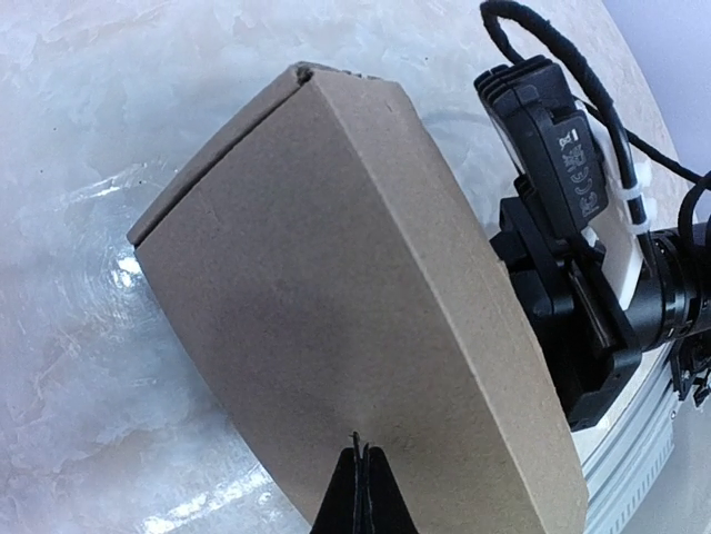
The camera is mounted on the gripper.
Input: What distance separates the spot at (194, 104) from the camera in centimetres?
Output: 16.2
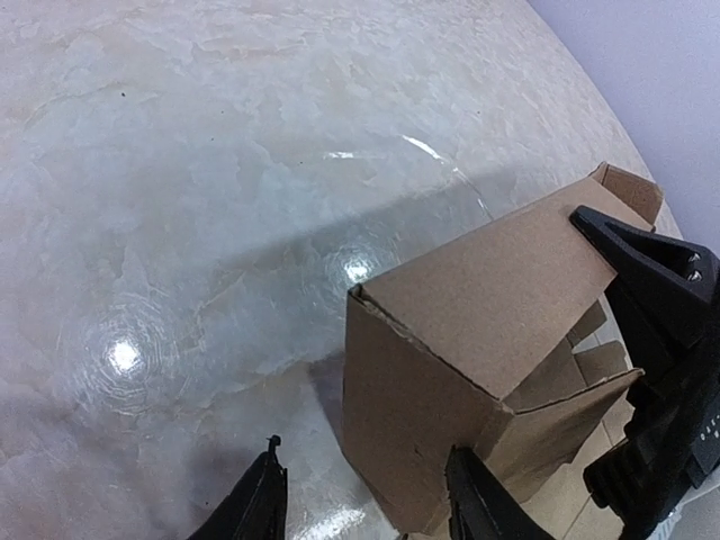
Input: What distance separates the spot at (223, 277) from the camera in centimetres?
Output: 16.6
